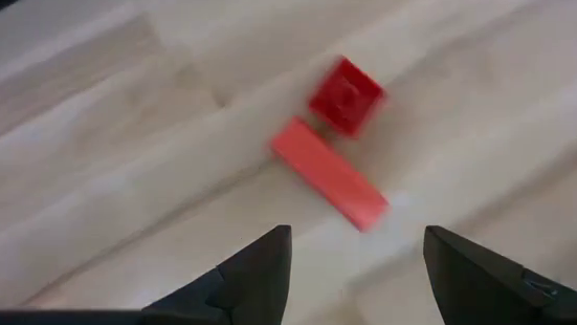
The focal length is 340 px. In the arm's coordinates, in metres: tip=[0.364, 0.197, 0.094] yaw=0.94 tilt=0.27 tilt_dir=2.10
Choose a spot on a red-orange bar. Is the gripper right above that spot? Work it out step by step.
Red-orange bar: pixel (328, 173)
Spot straight below the gripper: (330, 197)
Error right in the picture ≈ -0.002 m
Error up in the picture ≈ 0.015 m
Picture right, in the arm's axes = (cos(yaw), sin(yaw)) = (cos(0.94), sin(0.94)) = (0.590, 0.808)
Picture up, in the arm's axes = (-sin(yaw), cos(yaw)) = (-0.808, 0.590)
Move = error right × picture right + error up × picture up = -0.002 × (0.590, 0.808) + 0.015 × (-0.808, 0.590) = (-0.013, 0.007) m
Goal = tip + move = (0.364, 0.197) + (-0.013, 0.007) = (0.351, 0.204) m
Length of the move = √((-0.013)² + 0.007²) = 0.015 m
Lined up (within 0.02 m)? 0.015 < 0.02, so yes
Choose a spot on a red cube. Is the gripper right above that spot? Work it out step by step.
Red cube: pixel (346, 94)
Spot straight below the gripper: (330, 197)
Error right in the picture ≈ 0.007 m
Error up in the picture ≈ 0.057 m
Picture right, in the arm's axes = (cos(yaw), sin(yaw)) = (cos(0.94), sin(0.94)) = (0.590, 0.808)
Picture up, in the arm's axes = (-sin(yaw), cos(yaw)) = (-0.808, 0.590)
Move = error right × picture right + error up × picture up = 0.007 × (0.590, 0.808) + 0.057 × (-0.808, 0.590) = (-0.042, 0.039) m
Goal = tip + move = (0.364, 0.197) + (-0.042, 0.039) = (0.322, 0.236) m
Length of the move = √((-0.042)² + 0.039²) = 0.057 m
Lined up (within 0.02 m)? 0.057 ≥ 0.02, so no
